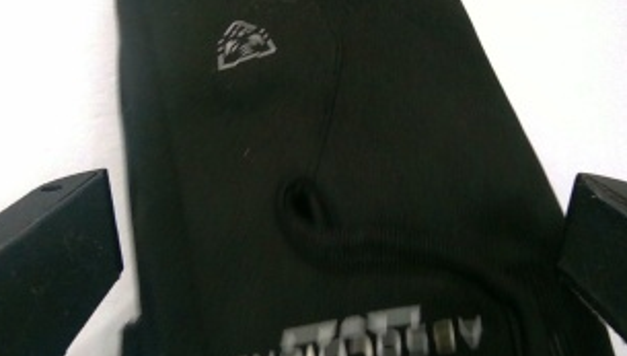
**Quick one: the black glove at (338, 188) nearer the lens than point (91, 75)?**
Yep.

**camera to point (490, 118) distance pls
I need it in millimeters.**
105 millimeters.

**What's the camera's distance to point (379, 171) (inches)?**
3.7 inches.

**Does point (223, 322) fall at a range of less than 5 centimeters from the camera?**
Nope.

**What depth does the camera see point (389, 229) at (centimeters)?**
8.7 centimeters.

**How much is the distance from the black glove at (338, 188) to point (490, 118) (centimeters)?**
4.1 centimeters.

